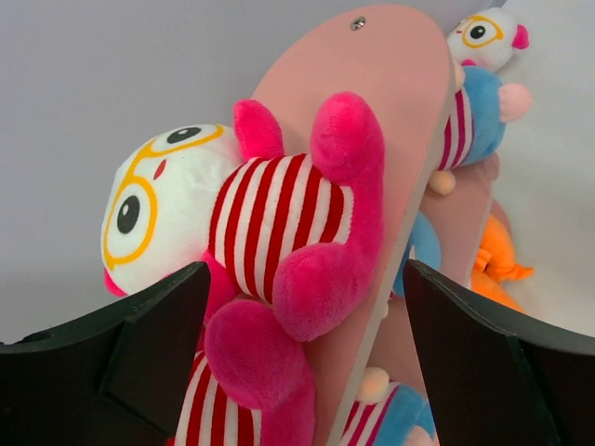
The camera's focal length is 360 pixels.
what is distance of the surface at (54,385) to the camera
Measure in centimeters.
5.9 cm, roughly.

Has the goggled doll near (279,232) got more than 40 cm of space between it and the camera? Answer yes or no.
no

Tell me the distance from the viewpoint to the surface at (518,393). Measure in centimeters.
About 6.7 cm from the camera.

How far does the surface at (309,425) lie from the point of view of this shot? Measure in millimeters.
Roughly 177 mm from the viewpoint.

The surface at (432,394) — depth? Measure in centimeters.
Approximately 11.4 cm.

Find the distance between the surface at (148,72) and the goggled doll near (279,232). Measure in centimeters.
About 34.0 cm apart.

